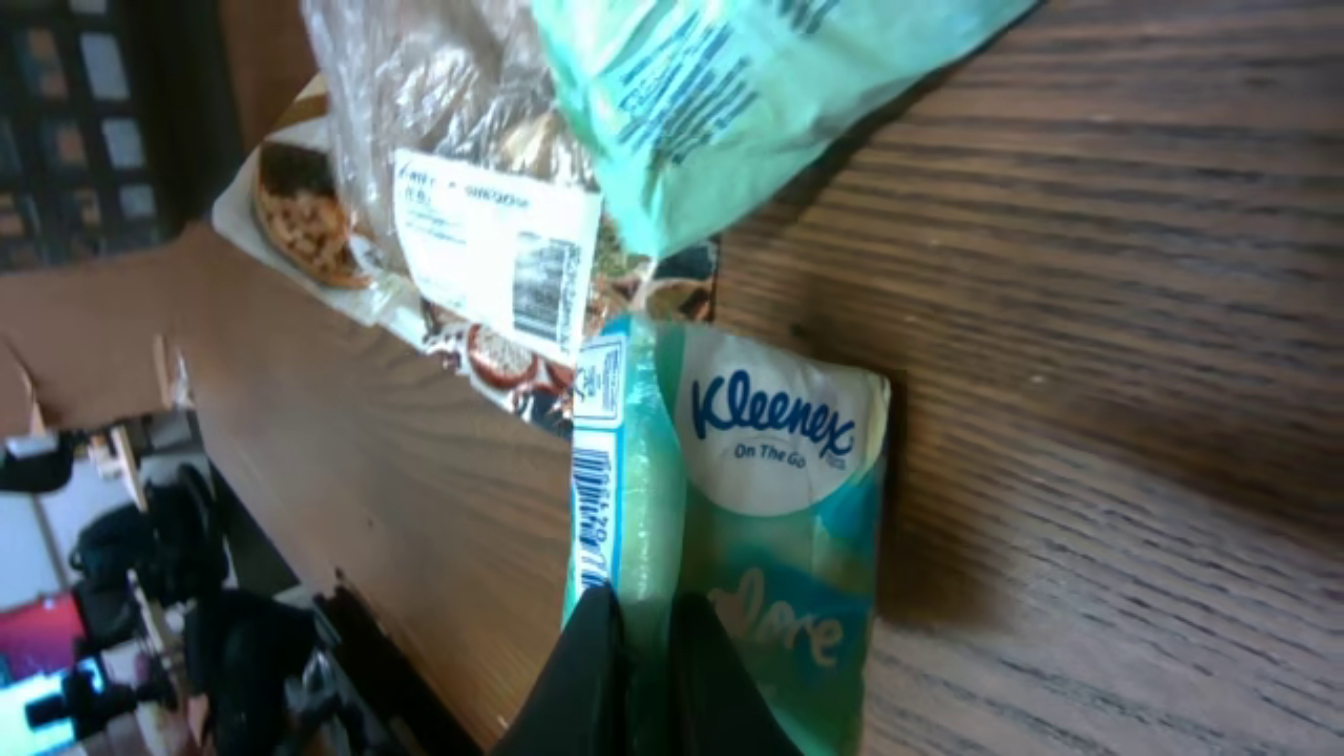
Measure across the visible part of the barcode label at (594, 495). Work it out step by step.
Actual size ≈ 2.1 cm
Edges: (593, 431), (597, 584)
Size in pixels = √((597 - 593)² + (584 - 431)²) = 153 px
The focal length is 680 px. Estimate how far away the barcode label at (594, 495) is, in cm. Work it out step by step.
Depth = focal length · actual size / size in pixels = 680 · 2.1 / 153 = 9.3 cm
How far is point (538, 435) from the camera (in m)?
0.214
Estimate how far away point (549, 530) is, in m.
0.222
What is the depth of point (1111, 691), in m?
0.106
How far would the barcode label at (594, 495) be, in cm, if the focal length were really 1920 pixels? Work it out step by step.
Depth = focal length · actual size / size in pixels = 1920 · 2.1 / 153 = 26.4 cm
